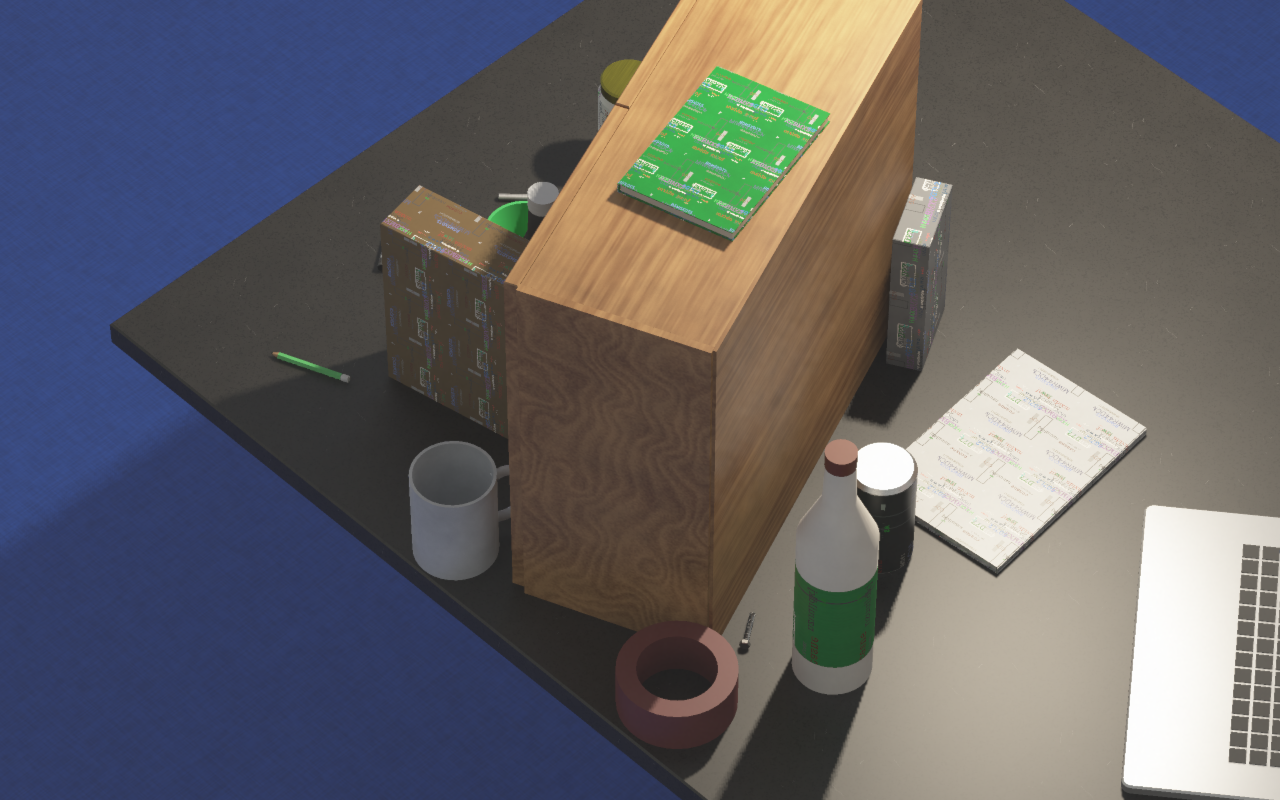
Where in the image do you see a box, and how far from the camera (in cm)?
[448, 304], 485.5 cm

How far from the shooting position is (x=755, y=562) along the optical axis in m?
4.82

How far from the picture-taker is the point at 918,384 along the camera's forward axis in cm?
499.2

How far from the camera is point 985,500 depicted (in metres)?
4.88

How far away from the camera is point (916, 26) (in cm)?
476.3

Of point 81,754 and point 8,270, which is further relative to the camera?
point 8,270

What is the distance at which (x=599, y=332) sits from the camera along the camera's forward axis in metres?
4.49

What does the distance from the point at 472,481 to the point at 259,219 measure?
1643 mm

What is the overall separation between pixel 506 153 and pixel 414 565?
21.83 inches

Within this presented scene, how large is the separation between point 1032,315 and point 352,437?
2.264ft

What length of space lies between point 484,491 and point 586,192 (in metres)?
0.39

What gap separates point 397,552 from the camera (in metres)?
4.85

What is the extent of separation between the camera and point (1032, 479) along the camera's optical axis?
489.8 centimetres

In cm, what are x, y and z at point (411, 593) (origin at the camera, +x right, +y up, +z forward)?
(-27.1, -22.9, 601.0)

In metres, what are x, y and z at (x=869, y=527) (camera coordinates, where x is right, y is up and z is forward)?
(0.208, -0.116, 4.600)

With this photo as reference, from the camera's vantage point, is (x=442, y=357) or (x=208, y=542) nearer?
(x=442, y=357)

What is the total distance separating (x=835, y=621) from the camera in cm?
465.4
